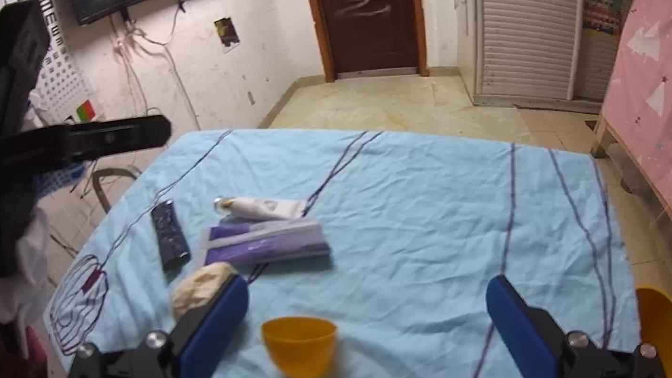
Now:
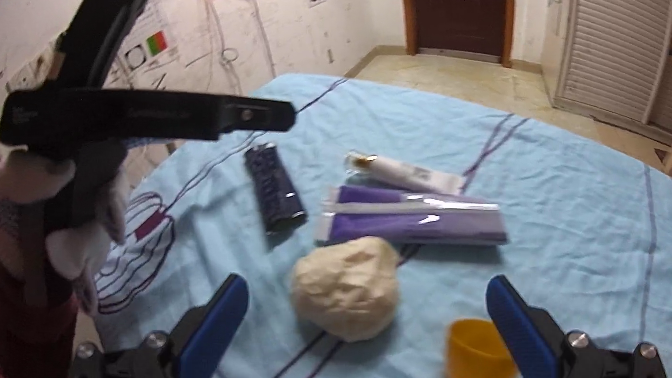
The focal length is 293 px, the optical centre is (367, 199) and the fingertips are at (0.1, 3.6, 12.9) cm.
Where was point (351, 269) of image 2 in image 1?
[200, 286]
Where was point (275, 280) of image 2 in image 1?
[170, 305]
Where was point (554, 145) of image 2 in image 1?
[401, 152]
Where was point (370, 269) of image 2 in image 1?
[214, 285]
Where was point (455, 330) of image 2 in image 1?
[266, 327]
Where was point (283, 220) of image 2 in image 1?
[173, 260]
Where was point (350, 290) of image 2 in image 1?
[199, 301]
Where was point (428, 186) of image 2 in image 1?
[273, 215]
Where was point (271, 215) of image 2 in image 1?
[166, 257]
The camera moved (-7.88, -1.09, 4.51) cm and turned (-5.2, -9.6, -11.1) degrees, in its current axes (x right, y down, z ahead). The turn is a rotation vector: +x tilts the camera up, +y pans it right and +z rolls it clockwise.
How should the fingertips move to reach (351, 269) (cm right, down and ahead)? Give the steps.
Match in image 1: (200, 286)
Lens distortion: too large to triangulate
Estimated depth ≈ 13.4 cm
Right of the camera = (x - centre x) * depth / focal length = (351 - 367) * 13.4 / 293 = -0.7 cm
Down from the camera = (y - centre y) * depth / focal length = (269 - 199) * 13.4 / 293 = 3.2 cm
Offset = (right, down, depth) - fingertips = (-0.7, 3.2, 13.4) - (0.1, 3.6, 12.9) = (-0.8, -0.4, 0.5) cm
Would closing now pinch that exact spot? maybe
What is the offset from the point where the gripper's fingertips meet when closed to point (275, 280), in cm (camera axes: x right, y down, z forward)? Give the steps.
Match in image 1: (170, 305)
Lens distortion: too large to triangulate
Estimated depth ≈ 17.1 cm
Right of the camera ≈ -5.7 cm
Down from the camera ≈ 5.0 cm
Offset = (right, down, depth) - fingertips = (-5.7, 5.0, 17.1) - (0.1, 3.6, 12.9) = (-5.8, 1.4, 4.2) cm
Would closing now pinch that exact spot? no
